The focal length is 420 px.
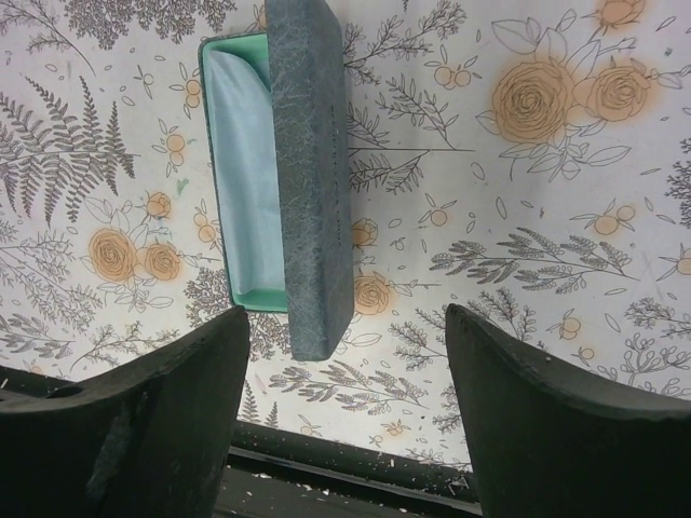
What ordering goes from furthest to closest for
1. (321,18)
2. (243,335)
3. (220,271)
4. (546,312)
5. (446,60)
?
(220,271) → (546,312) → (446,60) → (321,18) → (243,335)

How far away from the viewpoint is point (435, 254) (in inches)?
9.92

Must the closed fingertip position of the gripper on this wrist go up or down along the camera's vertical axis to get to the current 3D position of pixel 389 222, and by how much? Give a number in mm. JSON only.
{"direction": "up", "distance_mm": 44}

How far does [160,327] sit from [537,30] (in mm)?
303

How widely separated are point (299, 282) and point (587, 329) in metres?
0.17

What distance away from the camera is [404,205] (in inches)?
9.79

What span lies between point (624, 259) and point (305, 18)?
0.20 meters

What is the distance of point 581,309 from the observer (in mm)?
241

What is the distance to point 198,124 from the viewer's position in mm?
264

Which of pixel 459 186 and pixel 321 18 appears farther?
pixel 459 186

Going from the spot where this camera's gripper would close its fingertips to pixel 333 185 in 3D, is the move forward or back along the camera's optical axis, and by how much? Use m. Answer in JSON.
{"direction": "forward", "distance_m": 0.045}

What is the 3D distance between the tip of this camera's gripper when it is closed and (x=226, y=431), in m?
0.05

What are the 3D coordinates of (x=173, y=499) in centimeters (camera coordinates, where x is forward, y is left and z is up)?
(8.6, 3.6, -4.9)

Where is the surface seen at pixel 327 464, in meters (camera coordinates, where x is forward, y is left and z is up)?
(0.310, 0.016, -0.148)

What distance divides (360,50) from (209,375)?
0.646 ft

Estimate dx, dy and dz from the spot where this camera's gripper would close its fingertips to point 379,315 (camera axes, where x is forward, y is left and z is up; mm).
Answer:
(120, -21, -14)

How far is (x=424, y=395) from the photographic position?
276 millimetres

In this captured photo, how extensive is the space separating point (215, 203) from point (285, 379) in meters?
0.13

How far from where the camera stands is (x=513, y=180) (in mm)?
232

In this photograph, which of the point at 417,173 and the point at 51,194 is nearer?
the point at 417,173

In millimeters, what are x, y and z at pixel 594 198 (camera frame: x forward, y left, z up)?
(225, -131, 35)

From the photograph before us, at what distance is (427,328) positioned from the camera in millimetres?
265

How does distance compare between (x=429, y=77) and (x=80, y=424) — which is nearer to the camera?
(x=80, y=424)

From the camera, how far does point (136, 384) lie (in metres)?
0.08

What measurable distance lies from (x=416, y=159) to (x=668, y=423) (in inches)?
8.28

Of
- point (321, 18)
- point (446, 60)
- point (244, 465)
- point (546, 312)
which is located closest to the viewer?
point (321, 18)

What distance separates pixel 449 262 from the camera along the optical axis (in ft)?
0.82
